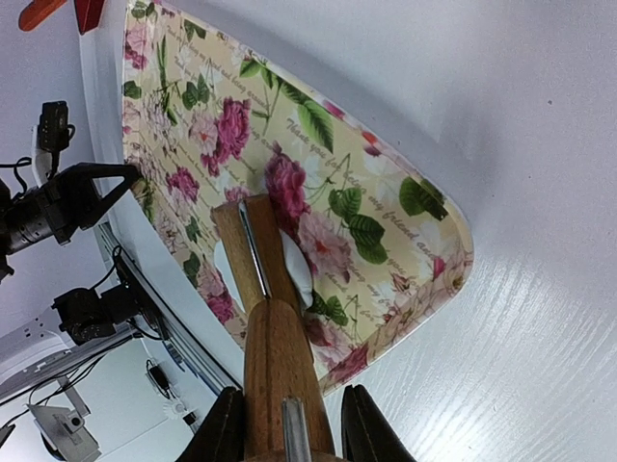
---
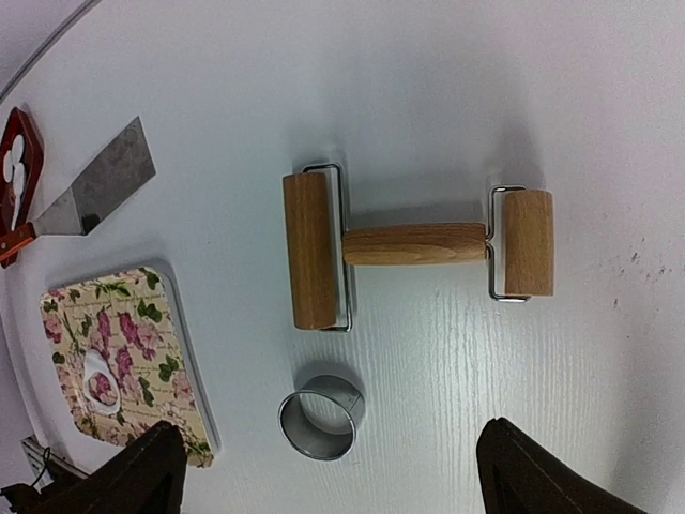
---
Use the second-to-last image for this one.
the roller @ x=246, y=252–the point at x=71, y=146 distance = 56.7 cm.
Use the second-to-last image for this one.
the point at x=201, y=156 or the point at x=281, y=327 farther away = The point at x=201, y=156.
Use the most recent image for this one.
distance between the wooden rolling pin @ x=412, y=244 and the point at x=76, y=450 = 64.3 cm.
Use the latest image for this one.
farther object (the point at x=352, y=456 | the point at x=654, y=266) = The point at x=352, y=456.
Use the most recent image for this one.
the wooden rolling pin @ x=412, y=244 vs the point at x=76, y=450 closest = The wooden rolling pin @ x=412, y=244.
